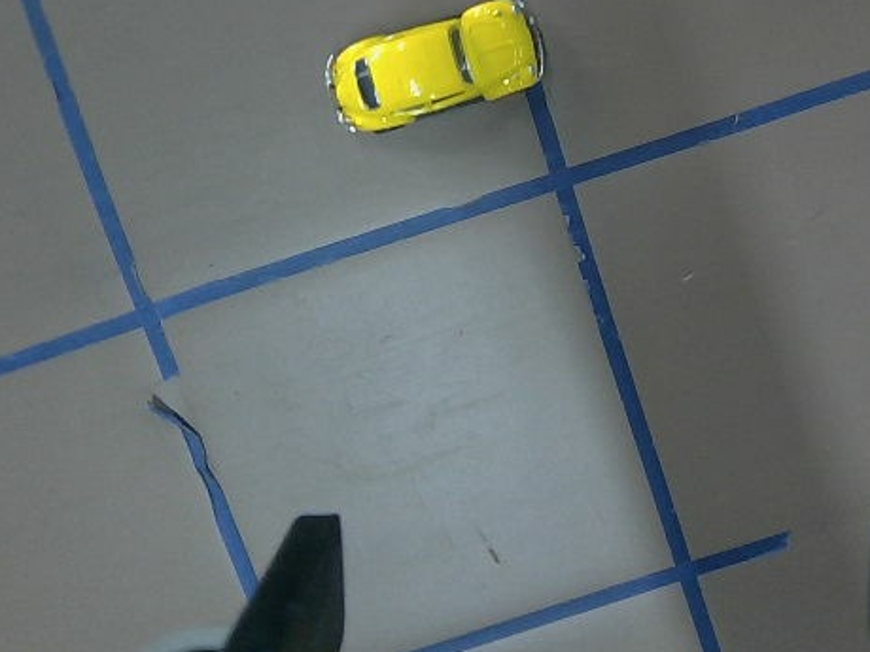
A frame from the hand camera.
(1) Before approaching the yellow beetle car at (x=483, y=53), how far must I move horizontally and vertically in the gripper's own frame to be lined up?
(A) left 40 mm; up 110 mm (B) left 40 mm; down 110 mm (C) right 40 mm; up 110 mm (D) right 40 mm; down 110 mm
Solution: A
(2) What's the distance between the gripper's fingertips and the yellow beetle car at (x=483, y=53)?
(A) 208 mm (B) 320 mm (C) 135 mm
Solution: B
